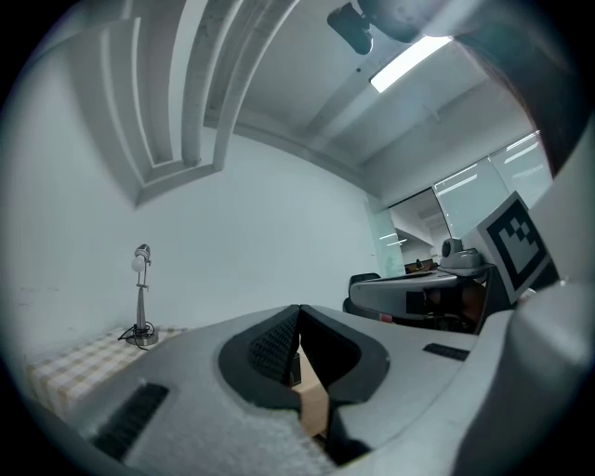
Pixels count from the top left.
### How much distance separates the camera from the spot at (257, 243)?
approx. 0.957 m

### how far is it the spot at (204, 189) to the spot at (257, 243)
approx. 0.549 m

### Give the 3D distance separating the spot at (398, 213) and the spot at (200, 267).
approx. 4.197 m

